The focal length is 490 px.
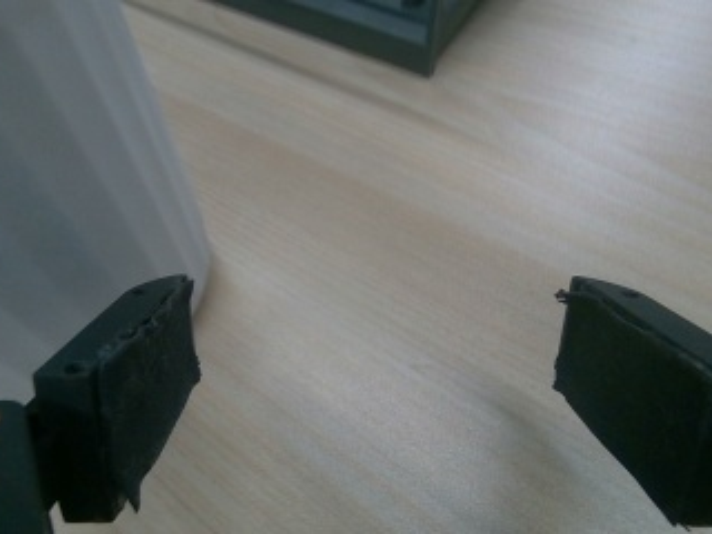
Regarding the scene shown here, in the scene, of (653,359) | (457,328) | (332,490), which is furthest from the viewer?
(457,328)

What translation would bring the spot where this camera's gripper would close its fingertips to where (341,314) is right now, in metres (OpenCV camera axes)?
(-0.007, 0.007, 0.024)

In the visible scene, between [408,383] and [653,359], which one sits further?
[408,383]

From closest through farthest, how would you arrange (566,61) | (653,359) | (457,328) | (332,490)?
(653,359) → (332,490) → (457,328) → (566,61)

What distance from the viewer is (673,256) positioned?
14.6 centimetres

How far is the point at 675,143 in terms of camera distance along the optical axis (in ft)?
0.57

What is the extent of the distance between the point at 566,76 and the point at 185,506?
0.661 feet

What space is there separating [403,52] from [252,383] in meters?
0.15

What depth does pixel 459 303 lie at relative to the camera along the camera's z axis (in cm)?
13.8

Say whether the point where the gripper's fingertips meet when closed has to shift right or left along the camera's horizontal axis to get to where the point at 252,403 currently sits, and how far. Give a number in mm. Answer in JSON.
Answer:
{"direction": "left", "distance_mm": 29}

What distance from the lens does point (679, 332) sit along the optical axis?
7.3 cm

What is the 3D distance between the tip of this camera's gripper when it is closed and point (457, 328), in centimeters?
3.4

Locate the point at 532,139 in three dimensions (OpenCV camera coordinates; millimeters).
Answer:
(63, -46, 177)

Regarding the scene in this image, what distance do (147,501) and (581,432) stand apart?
0.10 meters

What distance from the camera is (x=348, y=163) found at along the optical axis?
0.17 meters

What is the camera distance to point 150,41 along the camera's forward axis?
0.23 m

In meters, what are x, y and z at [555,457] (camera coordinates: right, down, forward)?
(0.046, 0.044, 0.114)

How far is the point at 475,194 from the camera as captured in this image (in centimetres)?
16.2

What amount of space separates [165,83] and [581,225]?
0.17 m

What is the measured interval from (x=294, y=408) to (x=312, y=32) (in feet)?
0.58

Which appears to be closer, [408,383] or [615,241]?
[408,383]

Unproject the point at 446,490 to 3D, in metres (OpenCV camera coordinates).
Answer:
(0.020, 0.050, 0.110)

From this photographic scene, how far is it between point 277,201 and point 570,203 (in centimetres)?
9.6

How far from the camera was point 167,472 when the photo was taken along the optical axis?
0.11 metres

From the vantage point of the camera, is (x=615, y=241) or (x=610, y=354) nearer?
(x=610, y=354)

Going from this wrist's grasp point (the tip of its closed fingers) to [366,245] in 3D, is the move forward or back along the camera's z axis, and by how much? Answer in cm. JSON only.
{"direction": "forward", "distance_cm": 3.8}

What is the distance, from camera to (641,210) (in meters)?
0.16
